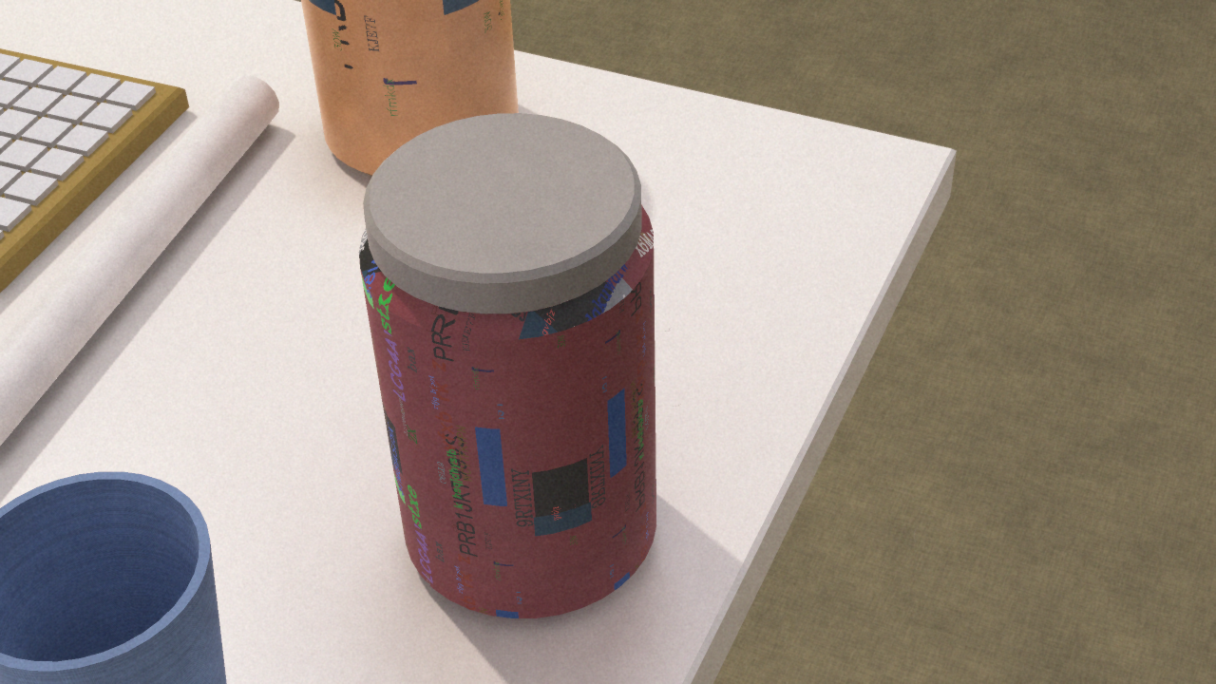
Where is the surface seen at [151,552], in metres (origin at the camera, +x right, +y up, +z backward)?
(-0.134, -0.062, -0.486)

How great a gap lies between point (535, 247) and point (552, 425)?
0.058 m

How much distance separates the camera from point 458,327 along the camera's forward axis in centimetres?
46.4

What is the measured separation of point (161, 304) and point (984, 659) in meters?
0.872

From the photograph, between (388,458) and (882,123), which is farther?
(882,123)

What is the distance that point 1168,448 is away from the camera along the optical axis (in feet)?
4.970

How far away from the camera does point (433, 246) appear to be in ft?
1.517

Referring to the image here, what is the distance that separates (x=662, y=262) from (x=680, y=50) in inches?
54.63

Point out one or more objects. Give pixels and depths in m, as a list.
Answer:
- jar (516, 359): 0.467 m

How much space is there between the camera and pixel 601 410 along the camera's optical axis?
0.494m

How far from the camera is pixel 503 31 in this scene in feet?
2.334

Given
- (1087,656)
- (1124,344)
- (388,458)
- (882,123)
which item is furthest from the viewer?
(882,123)

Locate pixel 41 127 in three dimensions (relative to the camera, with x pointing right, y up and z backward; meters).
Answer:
(-0.256, 0.097, -0.746)

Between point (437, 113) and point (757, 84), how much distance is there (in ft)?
4.307

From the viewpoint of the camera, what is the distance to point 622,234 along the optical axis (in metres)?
0.467

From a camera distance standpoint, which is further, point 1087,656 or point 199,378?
point 1087,656

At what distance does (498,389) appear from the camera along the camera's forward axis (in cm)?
47.5

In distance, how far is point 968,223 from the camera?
1768mm
